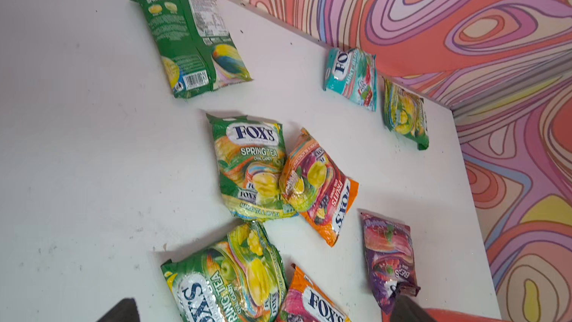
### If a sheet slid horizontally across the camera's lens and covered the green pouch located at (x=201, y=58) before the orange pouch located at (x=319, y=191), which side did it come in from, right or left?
left

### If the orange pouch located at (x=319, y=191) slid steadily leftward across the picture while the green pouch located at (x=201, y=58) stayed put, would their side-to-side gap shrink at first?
yes

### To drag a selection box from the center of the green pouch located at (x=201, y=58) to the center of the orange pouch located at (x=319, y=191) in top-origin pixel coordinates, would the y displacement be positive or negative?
positive

